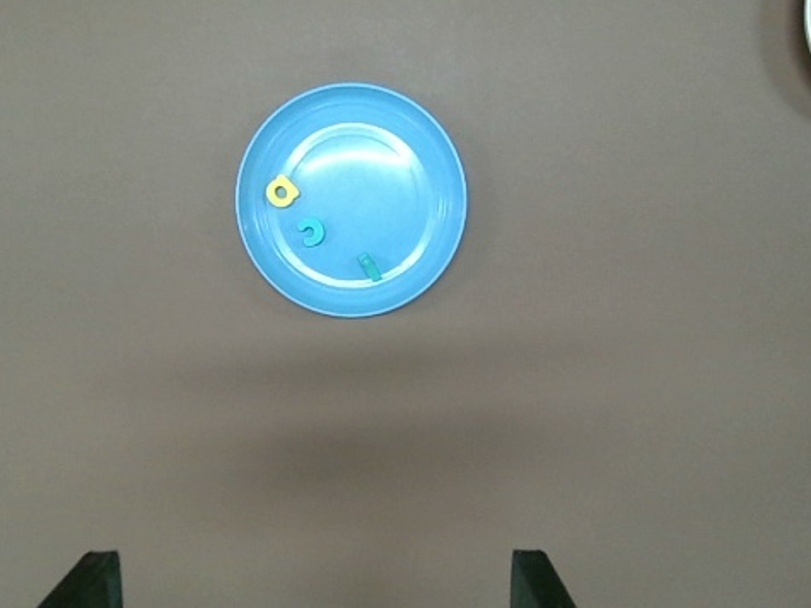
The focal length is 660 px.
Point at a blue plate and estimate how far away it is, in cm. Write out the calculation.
Position in the image: (349, 195)
Endpoints: (269, 118), (433, 282)
Span in pixels = sqrt((433 - 269)^2 + (282 - 118)^2) = 232 px
Real span ≈ 19.8 cm
Depth = focal length * real span / span in pixels = 660 * 19.8 / 232 = 56.3 cm
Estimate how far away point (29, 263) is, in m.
0.608
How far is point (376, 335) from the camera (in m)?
0.609
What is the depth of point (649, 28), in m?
0.556
